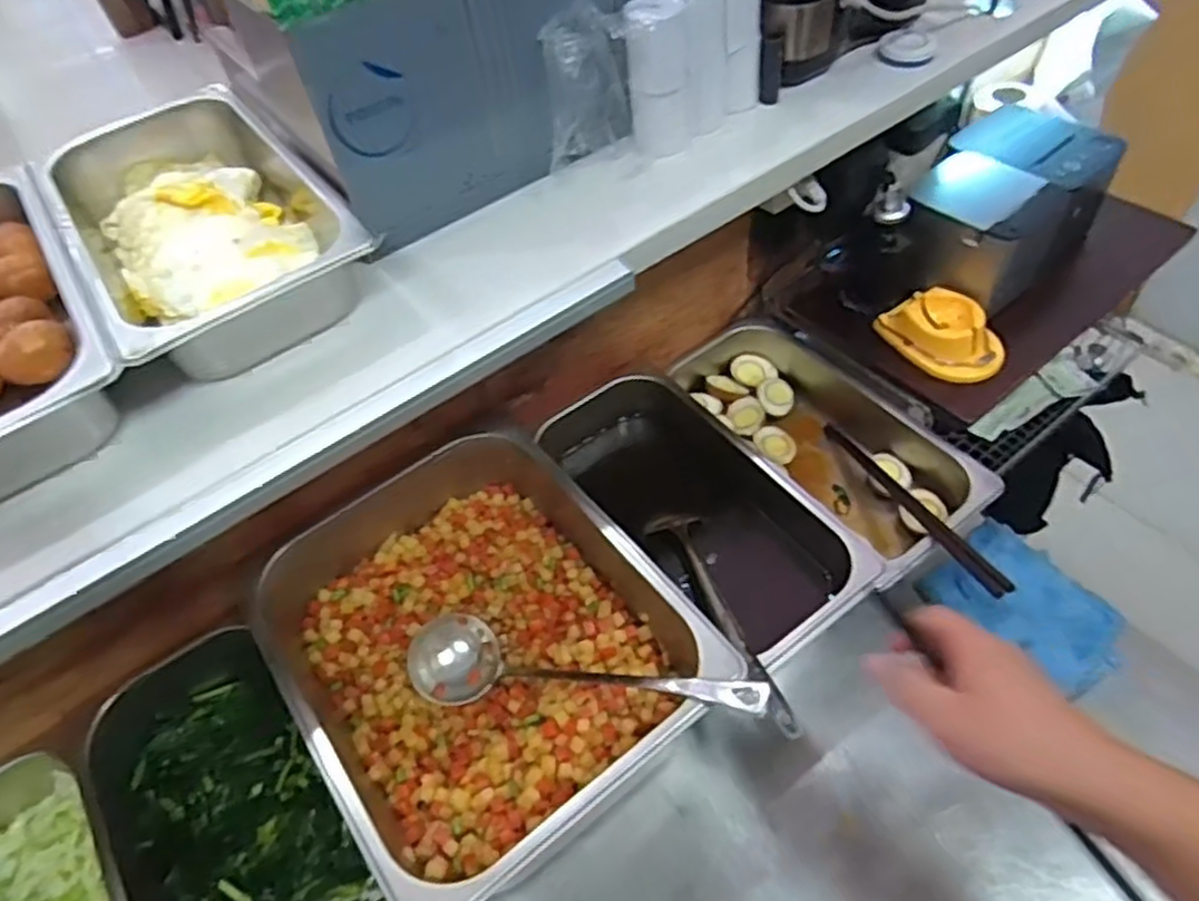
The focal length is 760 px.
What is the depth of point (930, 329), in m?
0.72
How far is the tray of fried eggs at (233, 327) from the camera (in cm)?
58.4
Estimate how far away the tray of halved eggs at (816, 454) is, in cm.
78.1
